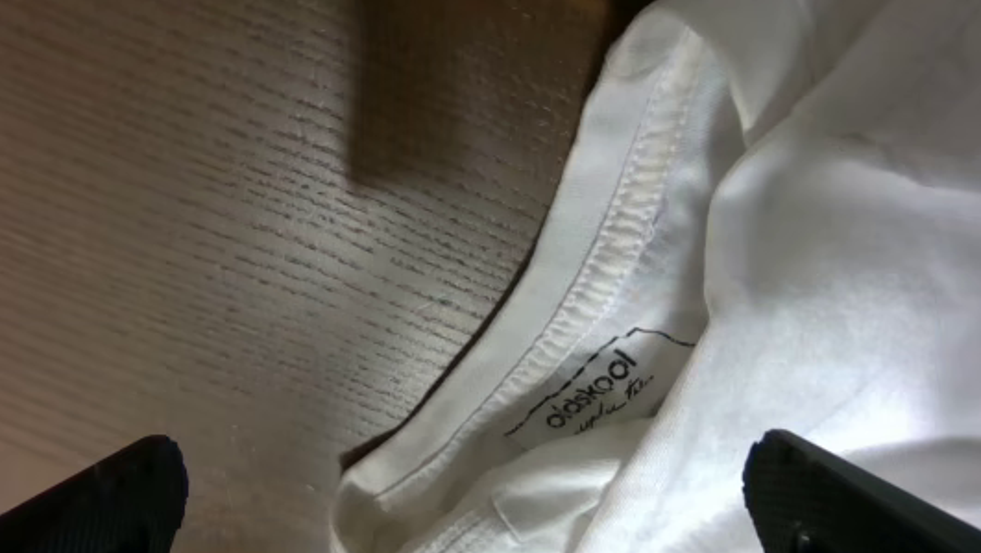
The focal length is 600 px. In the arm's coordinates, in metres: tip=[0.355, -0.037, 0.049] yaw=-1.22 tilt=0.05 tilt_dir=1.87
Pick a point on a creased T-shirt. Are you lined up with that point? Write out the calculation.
Creased T-shirt: pixel (787, 278)
Where the gripper would land: (474, 282)
Error right in the image ≈ 0.059 m
Error up in the image ≈ 0.019 m
Image right, in the arm's axes = (cos(yaw), sin(yaw)) = (cos(-1.22), sin(-1.22)) = (0.344, -0.939)
Image up, in the arm's axes = (-sin(yaw), cos(yaw)) = (0.939, 0.344)
Move = error right × image right + error up × image up = 0.059 × (0.344, -0.939) + 0.019 × (0.939, 0.344) = (0.038, -0.049) m
Target = tip + move = (0.355, -0.037) + (0.038, -0.049) = (0.393, -0.086) m
Length of the move = √(0.038² + (-0.049)²) = 0.062 m
Lined up (within 0.02 m)? 0.062 ≥ 0.02, so no
